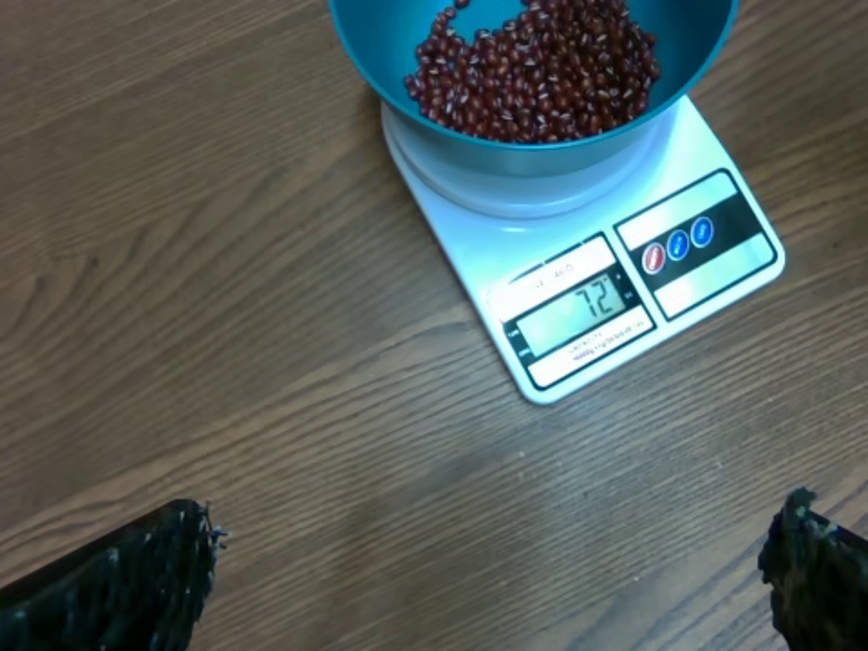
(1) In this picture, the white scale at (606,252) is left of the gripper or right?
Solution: right
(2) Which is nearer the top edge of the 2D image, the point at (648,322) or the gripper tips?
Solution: the point at (648,322)
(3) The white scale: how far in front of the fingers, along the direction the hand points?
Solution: about 8.3 inches
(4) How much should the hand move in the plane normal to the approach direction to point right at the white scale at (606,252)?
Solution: right 2.1 inches, down 0.9 inches
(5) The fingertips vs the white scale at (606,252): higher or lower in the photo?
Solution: lower
